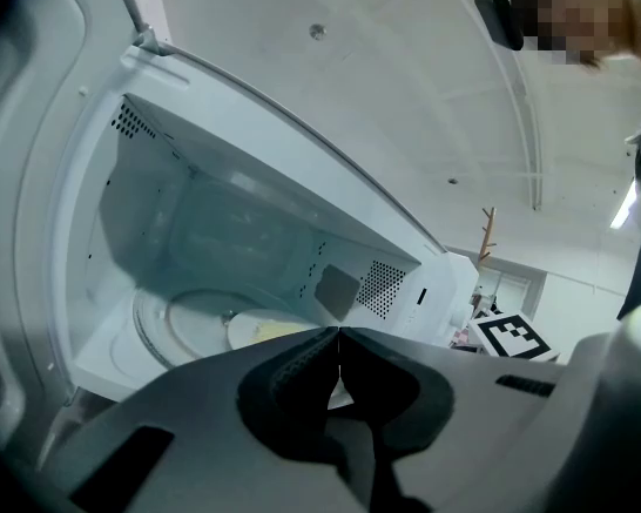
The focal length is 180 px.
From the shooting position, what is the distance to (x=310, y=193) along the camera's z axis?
10.8 centimetres

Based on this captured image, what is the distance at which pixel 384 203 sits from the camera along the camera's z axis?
0.13m

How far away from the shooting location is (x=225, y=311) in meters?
0.24

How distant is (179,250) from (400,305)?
0.37 m

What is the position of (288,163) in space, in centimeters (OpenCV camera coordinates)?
(-1.9, -5.3, 9.3)

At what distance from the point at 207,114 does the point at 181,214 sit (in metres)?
0.27

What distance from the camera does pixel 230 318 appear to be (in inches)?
9.27

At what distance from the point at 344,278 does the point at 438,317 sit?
15.1cm

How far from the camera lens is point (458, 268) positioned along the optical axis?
7.28 inches

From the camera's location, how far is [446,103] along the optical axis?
5.563 feet

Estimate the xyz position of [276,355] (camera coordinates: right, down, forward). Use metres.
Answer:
(-0.020, 0.044, 0.075)

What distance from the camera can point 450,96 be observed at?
1.56 metres

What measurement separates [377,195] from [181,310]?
0.26 m

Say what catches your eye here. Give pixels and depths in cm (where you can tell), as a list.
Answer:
- round turntable (173, 324)
- pale yellow food (271, 326): 23.1 cm
- plate (236, 326): 20.8 cm

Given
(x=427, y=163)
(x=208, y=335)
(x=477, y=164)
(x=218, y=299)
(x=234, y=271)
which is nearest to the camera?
(x=208, y=335)

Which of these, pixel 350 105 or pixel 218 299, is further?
pixel 350 105

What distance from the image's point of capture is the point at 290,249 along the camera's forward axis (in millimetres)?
390

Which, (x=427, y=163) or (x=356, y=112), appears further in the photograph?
(x=427, y=163)
